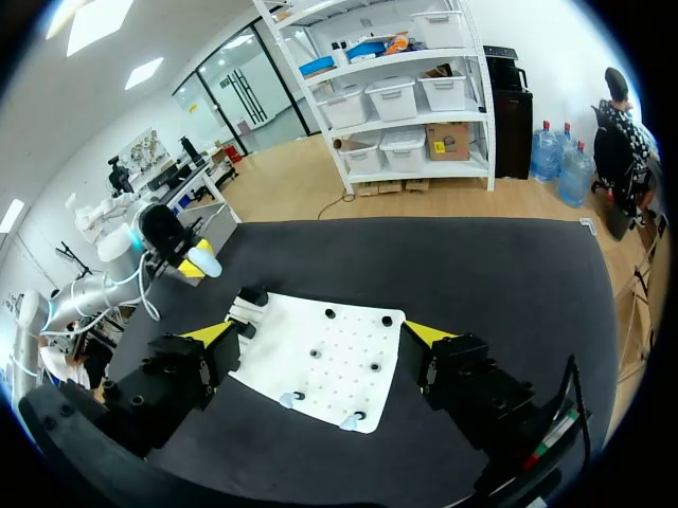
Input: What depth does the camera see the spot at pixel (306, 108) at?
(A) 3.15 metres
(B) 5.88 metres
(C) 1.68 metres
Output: A
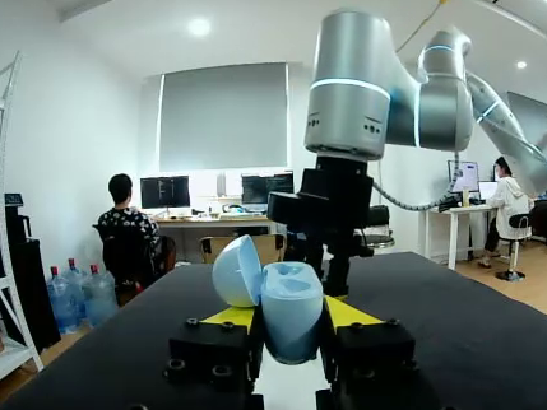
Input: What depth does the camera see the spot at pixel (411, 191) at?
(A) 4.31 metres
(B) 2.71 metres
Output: B
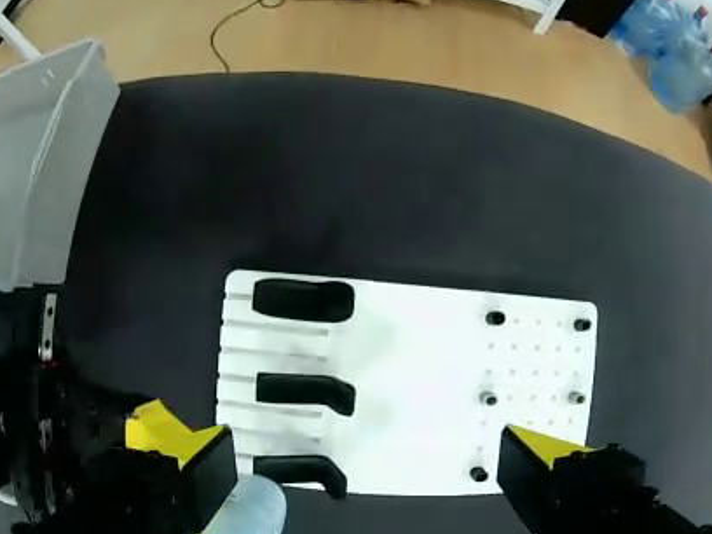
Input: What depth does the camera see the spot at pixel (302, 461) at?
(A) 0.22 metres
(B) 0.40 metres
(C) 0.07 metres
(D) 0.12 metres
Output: A
